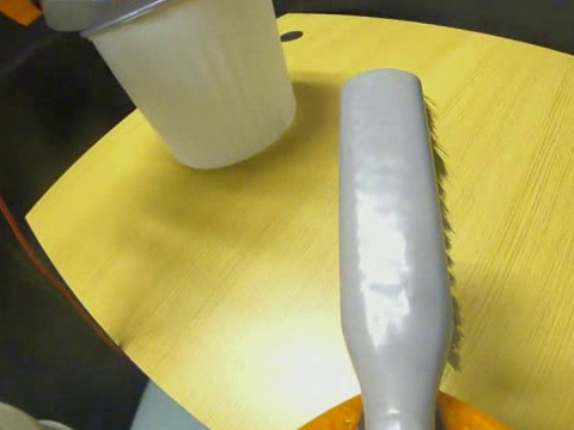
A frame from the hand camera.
more remote of pixel (295, 362) and pixel (475, 73)	pixel (475, 73)
straight-line distance pixel (486, 202) to pixel (295, 362)	22 centimetres
viewer distance to pixel (380, 65)	51 centimetres
